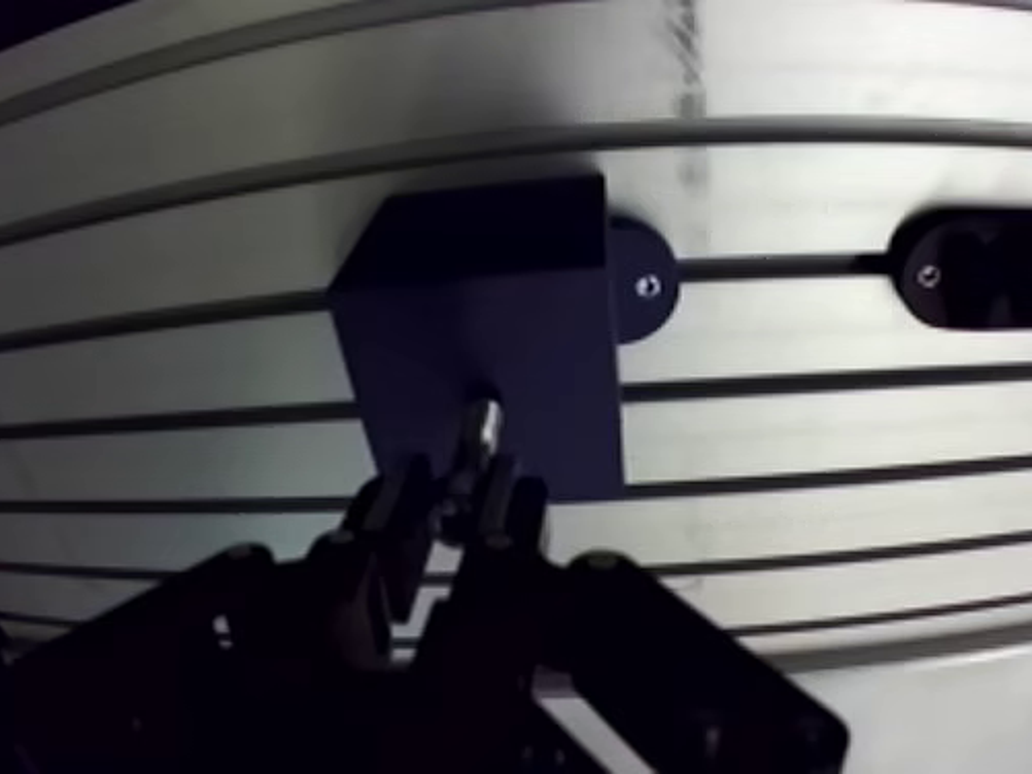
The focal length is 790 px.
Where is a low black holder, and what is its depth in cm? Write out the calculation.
Position in the image: (499, 283)
Endpoints: (330, 290), (615, 346)
Apparent size = √((615 - 330)² + (346 - 290)²) = 290 px
True size ≈ 7.6 cm
Depth = focal length × true size / apparent size = 790 × 7.6 / 290 = 20.7 cm
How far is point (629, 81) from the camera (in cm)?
23.0
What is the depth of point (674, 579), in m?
0.361
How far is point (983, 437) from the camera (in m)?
0.311
